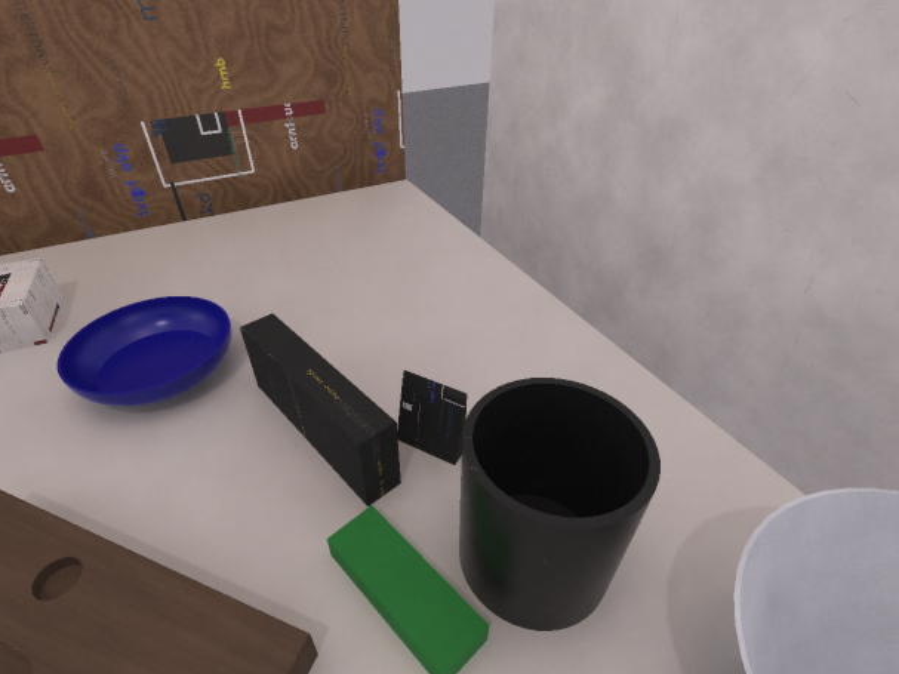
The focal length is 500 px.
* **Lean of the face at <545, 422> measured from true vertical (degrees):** 0
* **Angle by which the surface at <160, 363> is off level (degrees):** 0
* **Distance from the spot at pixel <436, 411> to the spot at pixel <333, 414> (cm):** 6.2
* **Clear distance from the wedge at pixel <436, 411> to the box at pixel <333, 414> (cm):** 1.9
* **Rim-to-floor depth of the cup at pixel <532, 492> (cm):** 8.3
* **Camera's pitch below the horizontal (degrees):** 37
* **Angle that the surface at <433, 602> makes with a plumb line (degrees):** 90
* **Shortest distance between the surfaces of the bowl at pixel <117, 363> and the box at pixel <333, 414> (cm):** 2.2
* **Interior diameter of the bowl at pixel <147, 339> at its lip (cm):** 10.7
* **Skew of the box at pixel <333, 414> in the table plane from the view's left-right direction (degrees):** 47
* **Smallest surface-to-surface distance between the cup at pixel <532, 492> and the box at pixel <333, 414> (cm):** 4.3
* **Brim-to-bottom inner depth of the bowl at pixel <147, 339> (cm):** 2.2
